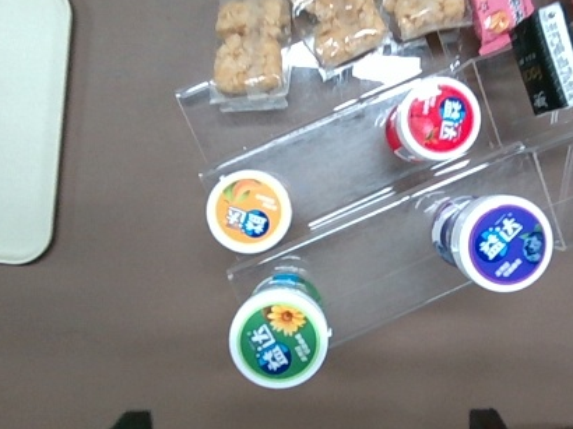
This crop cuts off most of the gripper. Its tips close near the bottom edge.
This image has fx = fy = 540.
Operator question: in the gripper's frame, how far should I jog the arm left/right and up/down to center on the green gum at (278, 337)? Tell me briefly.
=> You'd move 3.0 cm left and 2.4 cm down.
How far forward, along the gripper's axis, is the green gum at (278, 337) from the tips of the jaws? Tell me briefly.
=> 14.0 cm along the approach axis.
